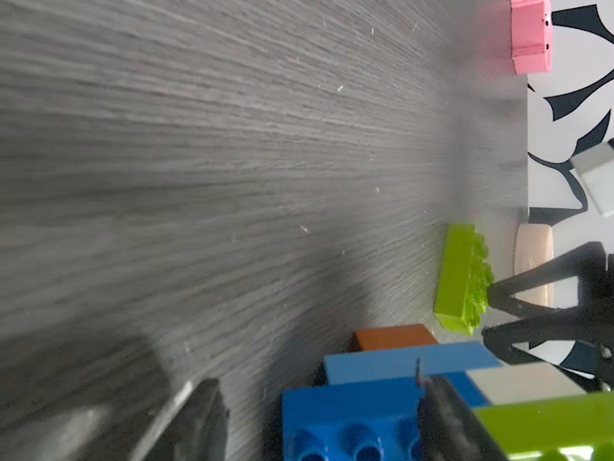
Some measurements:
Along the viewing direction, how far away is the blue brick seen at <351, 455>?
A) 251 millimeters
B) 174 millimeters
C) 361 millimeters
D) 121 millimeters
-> D)
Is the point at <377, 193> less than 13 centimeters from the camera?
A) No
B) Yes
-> A)
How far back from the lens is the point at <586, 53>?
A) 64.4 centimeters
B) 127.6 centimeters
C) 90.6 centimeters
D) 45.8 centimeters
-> A)
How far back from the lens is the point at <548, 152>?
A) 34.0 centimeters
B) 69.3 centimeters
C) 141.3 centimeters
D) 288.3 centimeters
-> B)
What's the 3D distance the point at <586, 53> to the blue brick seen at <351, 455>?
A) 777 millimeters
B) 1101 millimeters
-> A)
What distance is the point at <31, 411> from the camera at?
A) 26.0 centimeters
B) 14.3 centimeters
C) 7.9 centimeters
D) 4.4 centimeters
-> C)
